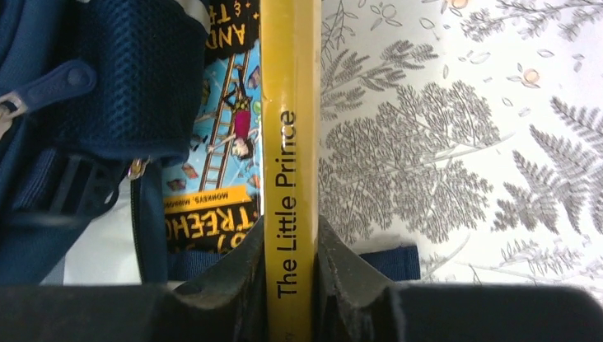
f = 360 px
Depth of the colourful book at pixel (222, 166) from the viewer?
9.5 inches or so.
At what distance from the camera does point (468, 301) appear?
Around 1.3 inches.
Depth estimate for point (82, 91), please.
Point (82, 91) sits about 5.6 inches away.
depth from camera for point (153, 35)
5.9 inches.
How much farther from the camera is point (86, 101) than point (284, 41)?
It's 2.6 inches farther away.
Depth reading at point (527, 76)?
About 8.6 inches.
Distance between the colourful book at pixel (222, 166) and point (91, 179) please
Best guess: 4.0 inches.
